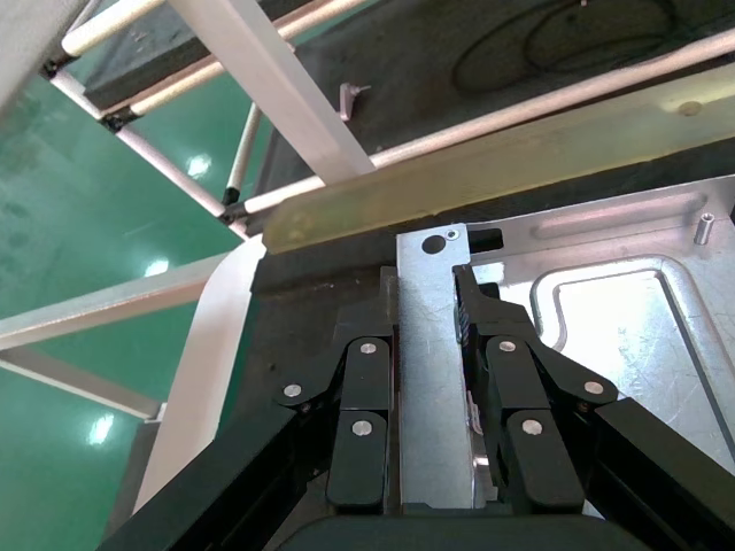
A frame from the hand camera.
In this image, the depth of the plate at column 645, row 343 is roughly 168 mm.
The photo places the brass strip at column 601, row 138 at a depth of 220 mm.
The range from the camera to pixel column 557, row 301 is 191 mm.
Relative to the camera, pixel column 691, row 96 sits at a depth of 208 mm.
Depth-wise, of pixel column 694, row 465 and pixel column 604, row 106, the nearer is pixel column 694, row 465.
